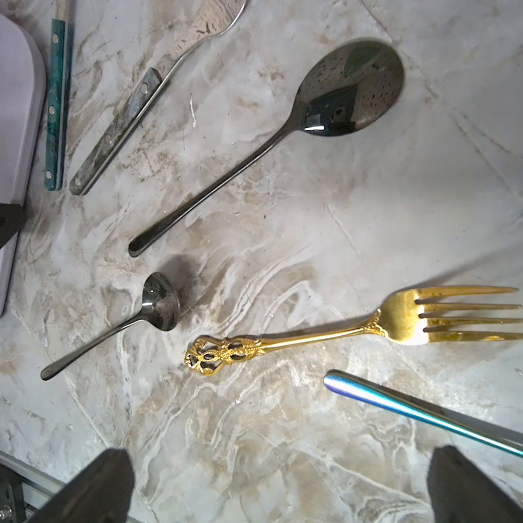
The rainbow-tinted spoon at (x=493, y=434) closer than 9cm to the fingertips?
no

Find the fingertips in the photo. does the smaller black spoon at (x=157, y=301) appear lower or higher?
higher

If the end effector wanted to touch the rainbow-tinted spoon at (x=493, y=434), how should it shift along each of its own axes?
right 10.3cm, down 5.9cm and forward 5.9cm

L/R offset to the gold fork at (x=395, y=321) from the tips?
right 5.8cm

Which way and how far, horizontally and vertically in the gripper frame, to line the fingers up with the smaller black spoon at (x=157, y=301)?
left 8.4cm and down 3.5cm

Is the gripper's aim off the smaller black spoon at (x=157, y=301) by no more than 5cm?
no

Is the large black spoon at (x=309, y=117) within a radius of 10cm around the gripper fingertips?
no

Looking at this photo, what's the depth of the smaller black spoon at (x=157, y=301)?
roughly 23.2cm

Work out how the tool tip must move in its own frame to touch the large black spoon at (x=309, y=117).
right 1.3cm, up 7.1cm and forward 13.9cm

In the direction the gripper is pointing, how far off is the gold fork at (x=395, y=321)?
roughly 9.1cm

